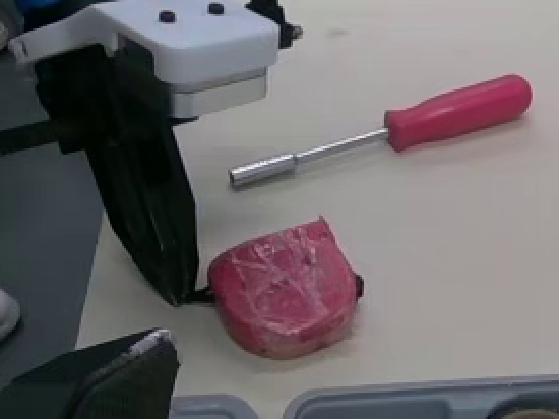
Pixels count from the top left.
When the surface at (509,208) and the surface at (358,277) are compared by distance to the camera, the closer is the surface at (358,277).
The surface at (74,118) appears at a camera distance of 315 mm.
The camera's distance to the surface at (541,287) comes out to 348 mm.
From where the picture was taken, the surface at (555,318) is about 334 mm away.
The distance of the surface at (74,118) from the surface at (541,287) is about 209 mm.
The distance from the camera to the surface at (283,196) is 395 mm.
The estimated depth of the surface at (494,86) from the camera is 422 mm.
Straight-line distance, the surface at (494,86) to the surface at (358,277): 153 mm.
